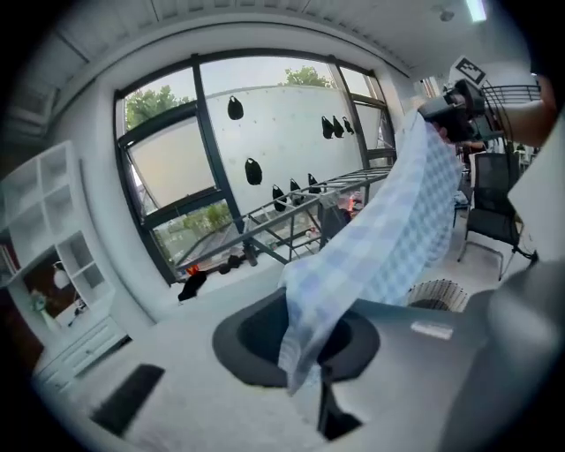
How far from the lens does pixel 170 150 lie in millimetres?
904

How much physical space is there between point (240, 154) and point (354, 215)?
1247 mm

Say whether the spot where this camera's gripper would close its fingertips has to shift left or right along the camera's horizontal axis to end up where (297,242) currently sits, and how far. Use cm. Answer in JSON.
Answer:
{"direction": "right", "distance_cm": 11.2}

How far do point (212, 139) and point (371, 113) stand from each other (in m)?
2.191

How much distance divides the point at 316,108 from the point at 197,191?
4.990 feet

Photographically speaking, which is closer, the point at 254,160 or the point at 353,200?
the point at 254,160

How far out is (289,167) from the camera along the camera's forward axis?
126.2 centimetres

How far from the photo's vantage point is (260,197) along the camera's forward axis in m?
1.240

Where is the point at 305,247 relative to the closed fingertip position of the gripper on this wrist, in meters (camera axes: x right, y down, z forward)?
(0.161, 0.166, 1.048)

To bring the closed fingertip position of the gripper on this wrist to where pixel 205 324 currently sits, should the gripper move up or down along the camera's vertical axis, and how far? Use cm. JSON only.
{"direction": "down", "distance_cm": 69.0}

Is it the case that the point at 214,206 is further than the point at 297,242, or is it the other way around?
the point at 297,242

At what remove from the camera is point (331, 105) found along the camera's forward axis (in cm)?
123.5

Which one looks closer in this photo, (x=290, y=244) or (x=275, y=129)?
(x=290, y=244)

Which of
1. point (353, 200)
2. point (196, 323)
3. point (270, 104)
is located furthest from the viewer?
point (353, 200)

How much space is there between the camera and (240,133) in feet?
3.432

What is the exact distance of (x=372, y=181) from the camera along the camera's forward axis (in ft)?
1.659

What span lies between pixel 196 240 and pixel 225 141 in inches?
37.96

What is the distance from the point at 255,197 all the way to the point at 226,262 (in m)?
0.683

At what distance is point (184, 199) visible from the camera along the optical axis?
3.134 ft

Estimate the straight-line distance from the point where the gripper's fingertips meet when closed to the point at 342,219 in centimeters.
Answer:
47.2

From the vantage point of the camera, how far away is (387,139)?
1.665m

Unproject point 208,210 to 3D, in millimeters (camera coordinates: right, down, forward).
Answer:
(-704, -112, 1120)

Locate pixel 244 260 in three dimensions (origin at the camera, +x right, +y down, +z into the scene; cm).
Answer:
(-39.1, 36.6, 122.4)

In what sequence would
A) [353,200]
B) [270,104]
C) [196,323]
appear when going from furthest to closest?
[353,200]
[270,104]
[196,323]

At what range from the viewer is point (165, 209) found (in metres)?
0.909

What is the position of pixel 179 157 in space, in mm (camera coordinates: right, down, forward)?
(-963, -593, 952)

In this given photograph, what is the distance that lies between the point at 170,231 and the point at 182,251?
0.736 feet
